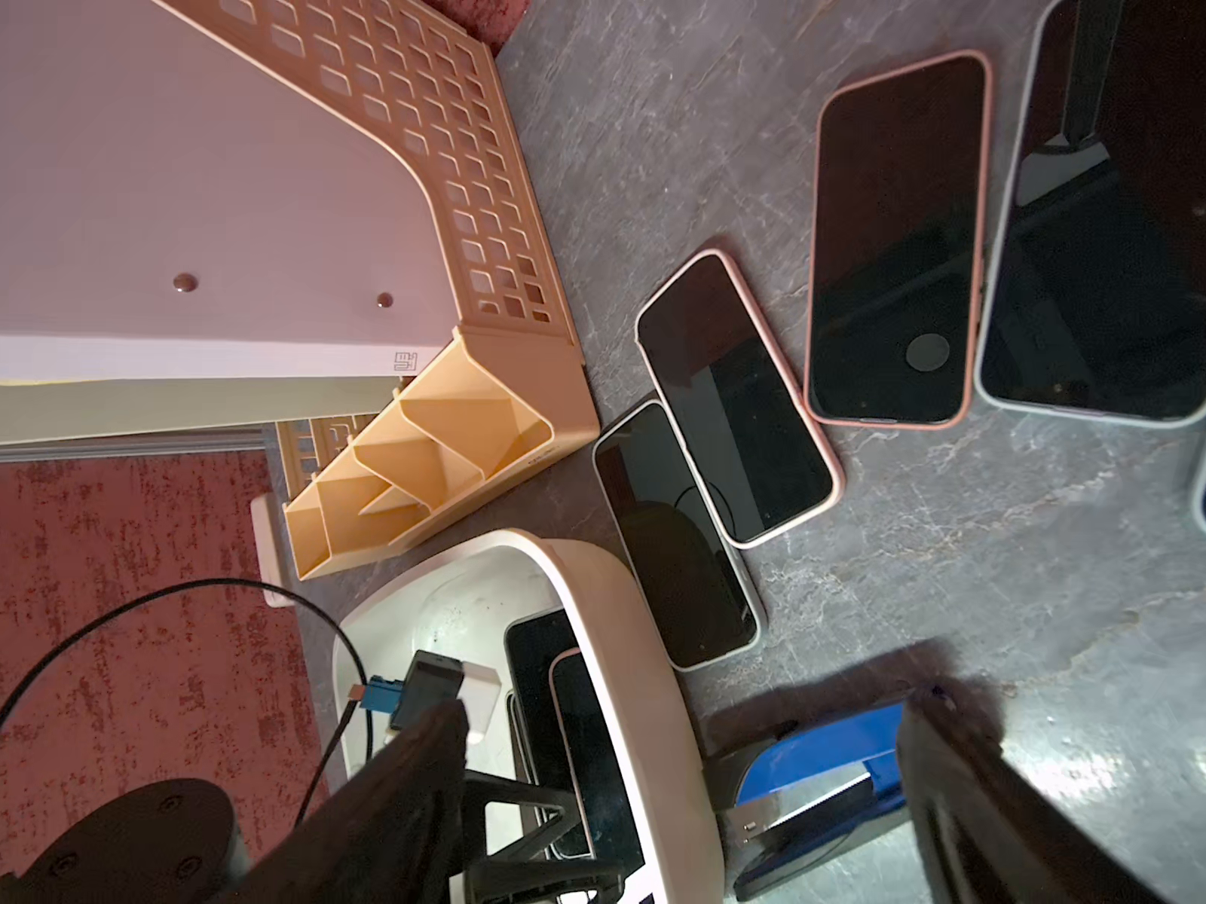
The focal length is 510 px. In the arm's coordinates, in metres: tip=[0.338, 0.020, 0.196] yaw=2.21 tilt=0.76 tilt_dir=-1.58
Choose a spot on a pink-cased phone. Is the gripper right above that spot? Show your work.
Pink-cased phone: pixel (958, 54)
Where the gripper would land: (913, 548)
Error right in the image ≈ 0.017 m
Error up in the image ≈ 0.200 m
Image right, in the arm's axes = (cos(yaw), sin(yaw)) = (cos(2.21), sin(2.21)) = (-0.597, 0.803)
Image up, in the arm's axes = (-sin(yaw), cos(yaw)) = (-0.803, -0.597)
Move = error right × image right + error up × image up = 0.017 × (-0.597, 0.803) + 0.200 × (-0.803, -0.597) = (-0.171, -0.106) m
Goal = tip + move = (0.338, 0.020) + (-0.171, -0.106) = (0.167, -0.086) m
Distance to move = √((-0.171)² + (-0.106)²) = 0.201 m
Lined up (within 0.02 m)? 0.201 ≥ 0.02, so no
